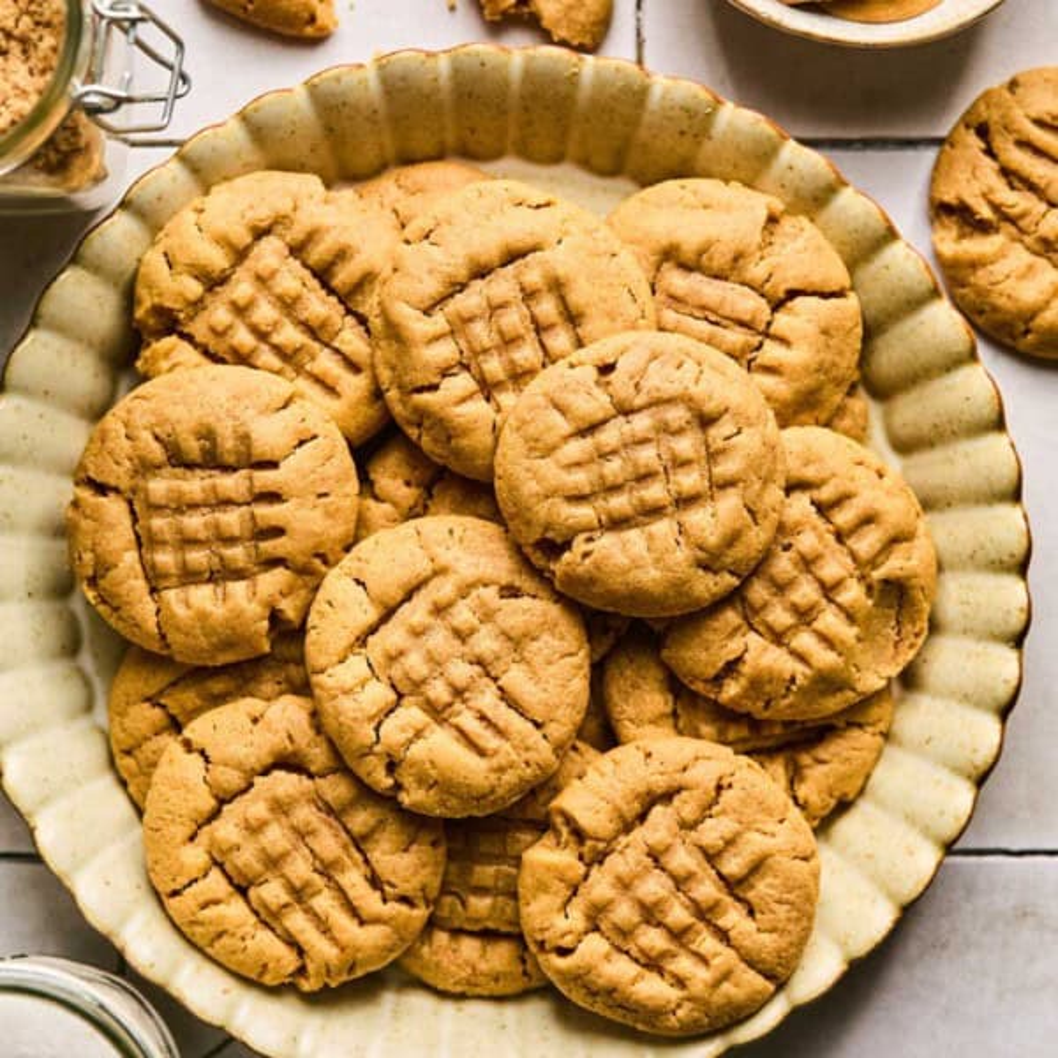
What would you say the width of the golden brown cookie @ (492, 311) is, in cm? 6.3 cm.
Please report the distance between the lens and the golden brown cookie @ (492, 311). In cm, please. 47.1 cm.
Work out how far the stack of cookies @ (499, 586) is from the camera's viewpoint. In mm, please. 470 mm.
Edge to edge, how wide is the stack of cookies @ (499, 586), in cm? 20.3 cm.
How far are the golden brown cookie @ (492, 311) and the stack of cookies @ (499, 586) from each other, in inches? 2.4 in.
